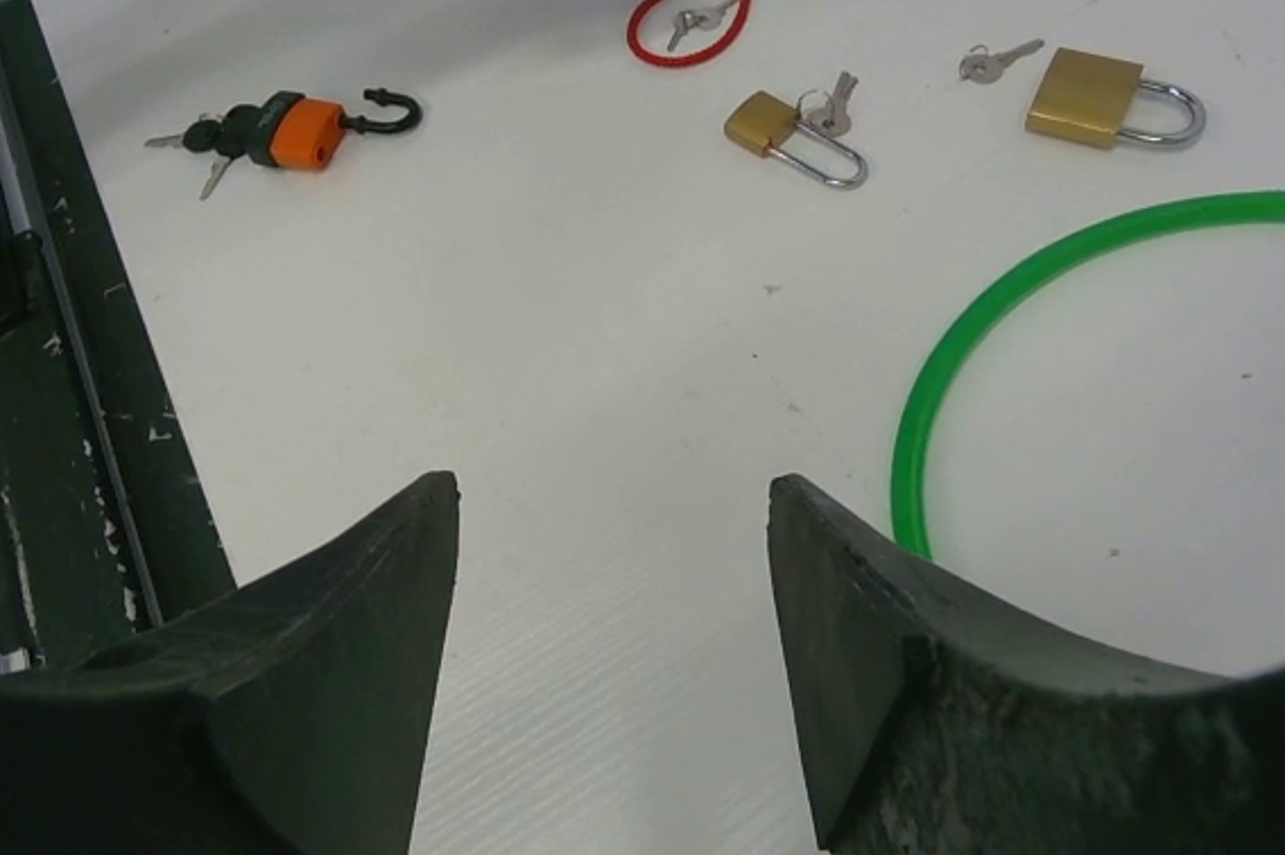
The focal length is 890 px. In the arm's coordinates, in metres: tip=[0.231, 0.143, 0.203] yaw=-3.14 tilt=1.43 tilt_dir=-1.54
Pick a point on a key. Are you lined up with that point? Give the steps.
Key: pixel (982, 64)
Where the gripper would land if it went straight down: (715, 723)
Offset right in the image: about 0.151 m
Offset up in the image: about 0.309 m
Image right, in the arm's axes = (cos(yaw), sin(yaw)) = (cos(-3.14), sin(-3.14)) = (-1.000, -0.002)
Image up, in the arm's axes = (-sin(yaw), cos(yaw)) = (0.002, -1.000)
Move = offset right * image right + offset up * image up = 0.151 * (-1.000, -0.002) + 0.309 * (0.002, -1.000) = (-0.150, -0.309) m
New position = tip + move = (0.231, 0.143) + (-0.150, -0.309) = (0.081, -0.166) m
Length of the move = sqrt((-0.150)^2 + (-0.309)^2) = 0.343 m
Lined up (within 0.02 m)? 0.343 >= 0.02, so no
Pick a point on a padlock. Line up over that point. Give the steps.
Padlock: pixel (1084, 98)
Where the gripper would land if it went straight down: (715, 723)
Offset right in the image: about 0.185 m
Offset up in the image: about 0.264 m
Image right, in the arm's axes = (cos(yaw), sin(yaw)) = (cos(-3.14), sin(-3.14)) = (-1.000, -0.002)
Image up, in the arm's axes = (-sin(yaw), cos(yaw)) = (0.002, -1.000)
Move = offset right * image right + offset up * image up = 0.185 * (-1.000, -0.002) + 0.264 * (0.002, -1.000) = (-0.184, -0.264) m
New position = tip + move = (0.231, 0.143) + (-0.184, -0.264) = (0.047, -0.121) m
Length of the move = sqrt((-0.184)^2 + (-0.264)^2) = 0.322 m
Lined up to begin with (within 0.02 m)? 0.322 >= 0.02, so no
